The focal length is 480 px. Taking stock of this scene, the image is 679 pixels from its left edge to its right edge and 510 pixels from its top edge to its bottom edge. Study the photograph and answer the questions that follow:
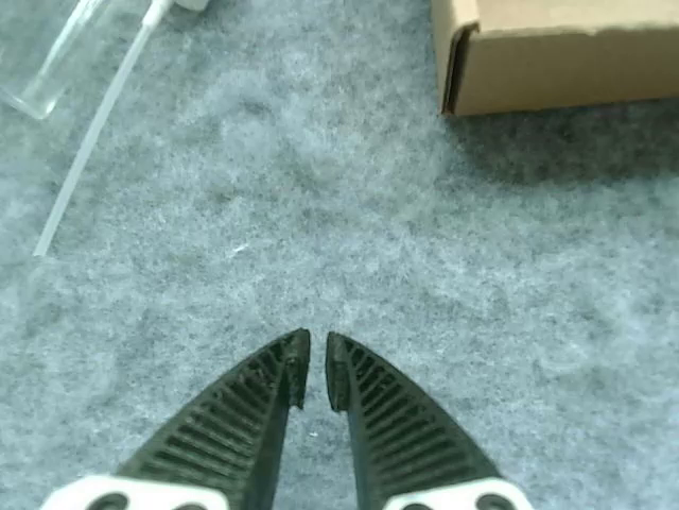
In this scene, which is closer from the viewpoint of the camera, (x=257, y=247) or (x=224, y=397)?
(x=224, y=397)

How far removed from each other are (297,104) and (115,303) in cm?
8.5

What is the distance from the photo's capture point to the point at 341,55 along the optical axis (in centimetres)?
15.7

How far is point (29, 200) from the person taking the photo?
0.159 meters

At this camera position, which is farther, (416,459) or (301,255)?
(301,255)

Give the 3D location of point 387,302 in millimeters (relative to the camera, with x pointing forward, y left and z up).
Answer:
(140, -10, -14)

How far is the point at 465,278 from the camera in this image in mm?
139

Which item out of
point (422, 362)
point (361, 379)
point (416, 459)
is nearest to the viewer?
point (416, 459)

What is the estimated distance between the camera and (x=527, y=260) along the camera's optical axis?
0.453ft

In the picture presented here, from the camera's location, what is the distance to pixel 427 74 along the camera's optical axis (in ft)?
0.500

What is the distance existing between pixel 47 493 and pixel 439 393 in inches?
4.69

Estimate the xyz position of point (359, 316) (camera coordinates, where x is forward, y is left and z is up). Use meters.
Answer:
(0.140, -0.002, -0.018)

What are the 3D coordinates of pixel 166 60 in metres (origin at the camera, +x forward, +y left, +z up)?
(0.164, 0.063, 0.067)

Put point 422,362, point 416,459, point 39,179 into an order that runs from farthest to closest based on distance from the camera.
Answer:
point 39,179 → point 422,362 → point 416,459

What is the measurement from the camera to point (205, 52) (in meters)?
0.163

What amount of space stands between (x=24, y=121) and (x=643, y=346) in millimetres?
208

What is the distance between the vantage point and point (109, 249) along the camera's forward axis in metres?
0.153

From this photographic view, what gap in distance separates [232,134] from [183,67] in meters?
0.031

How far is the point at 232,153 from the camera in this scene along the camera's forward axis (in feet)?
0.508

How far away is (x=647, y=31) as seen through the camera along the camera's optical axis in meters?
0.106

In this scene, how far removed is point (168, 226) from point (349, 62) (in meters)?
0.079

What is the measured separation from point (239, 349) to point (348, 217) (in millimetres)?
51

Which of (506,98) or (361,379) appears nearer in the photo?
(361,379)
